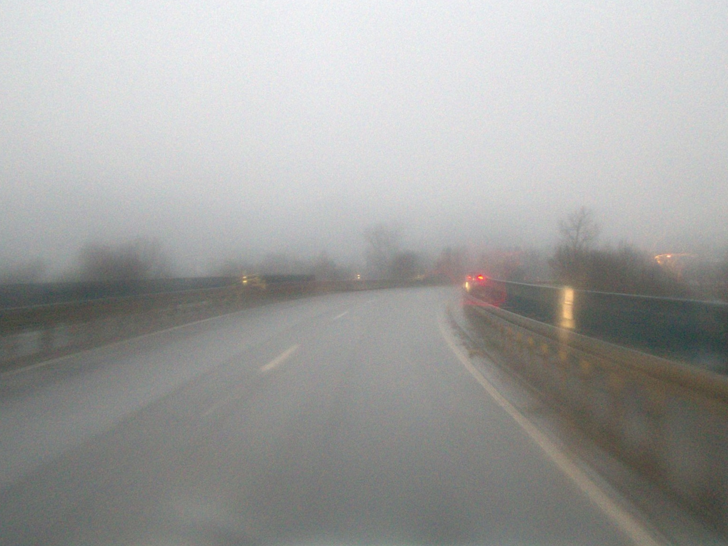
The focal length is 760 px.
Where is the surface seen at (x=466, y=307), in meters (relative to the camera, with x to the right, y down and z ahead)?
(3.89, 1.24, 28.90)

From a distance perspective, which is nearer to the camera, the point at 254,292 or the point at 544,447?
the point at 544,447

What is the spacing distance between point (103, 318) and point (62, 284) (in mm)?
1229

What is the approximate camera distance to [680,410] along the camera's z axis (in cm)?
783

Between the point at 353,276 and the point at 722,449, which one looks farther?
the point at 353,276

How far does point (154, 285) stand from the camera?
23.7 m

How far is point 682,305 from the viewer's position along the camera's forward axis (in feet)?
31.5

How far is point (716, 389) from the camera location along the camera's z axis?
5.95 m

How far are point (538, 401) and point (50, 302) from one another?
39.2ft

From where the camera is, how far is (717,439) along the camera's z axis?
6.48 meters

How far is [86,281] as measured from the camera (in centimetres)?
1856

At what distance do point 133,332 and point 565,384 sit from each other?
10.3 metres

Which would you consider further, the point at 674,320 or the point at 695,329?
the point at 674,320

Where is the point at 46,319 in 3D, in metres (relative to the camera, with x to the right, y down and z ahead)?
(-5.71, 0.79, 13.72)

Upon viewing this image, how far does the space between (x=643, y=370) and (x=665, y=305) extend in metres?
3.17

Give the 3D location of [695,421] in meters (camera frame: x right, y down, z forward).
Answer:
(3.15, 1.34, 7.24)

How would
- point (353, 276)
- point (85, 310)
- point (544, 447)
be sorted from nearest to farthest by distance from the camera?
point (544, 447) < point (85, 310) < point (353, 276)

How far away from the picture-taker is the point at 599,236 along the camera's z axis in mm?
10371

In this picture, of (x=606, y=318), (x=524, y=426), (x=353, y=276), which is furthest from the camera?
(x=353, y=276)

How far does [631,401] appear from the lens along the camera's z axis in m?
8.58

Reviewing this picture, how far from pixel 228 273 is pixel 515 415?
23166 millimetres

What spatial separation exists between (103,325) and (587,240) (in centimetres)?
1145

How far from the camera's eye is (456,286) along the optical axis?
29.2m
